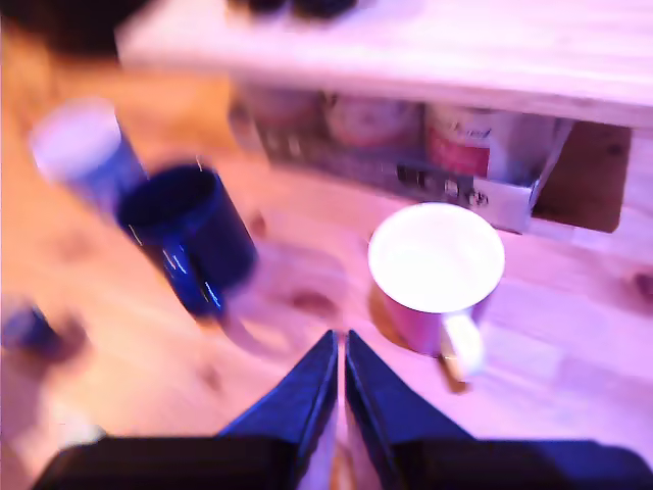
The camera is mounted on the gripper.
Compared with point column 348, row 70, point column 369, row 180 is farther from the lens by 101mm.
Ranking point column 9, row 167 and point column 221, row 273 by depth, the farther comes out as point column 9, row 167.
From the camera's viewpoint, the closer of point column 364, row 160 and point column 341, row 62 is point column 341, row 62.
As far as I can tell, point column 12, row 332 is 395mm from the camera.
